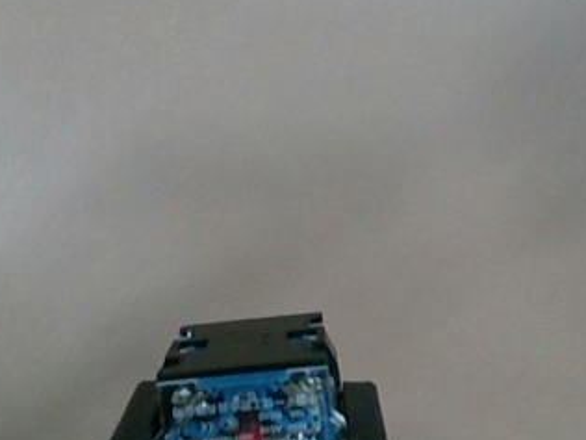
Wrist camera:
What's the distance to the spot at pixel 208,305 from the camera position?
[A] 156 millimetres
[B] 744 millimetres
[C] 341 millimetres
C
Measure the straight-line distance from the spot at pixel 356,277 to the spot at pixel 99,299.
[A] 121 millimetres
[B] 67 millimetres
A
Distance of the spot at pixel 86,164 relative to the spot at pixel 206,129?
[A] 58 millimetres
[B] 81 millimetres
A
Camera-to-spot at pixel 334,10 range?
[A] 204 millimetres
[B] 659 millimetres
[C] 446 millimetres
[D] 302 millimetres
D
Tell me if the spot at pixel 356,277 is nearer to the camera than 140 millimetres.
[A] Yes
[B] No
B
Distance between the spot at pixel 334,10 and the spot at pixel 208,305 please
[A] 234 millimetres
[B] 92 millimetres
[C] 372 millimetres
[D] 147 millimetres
D
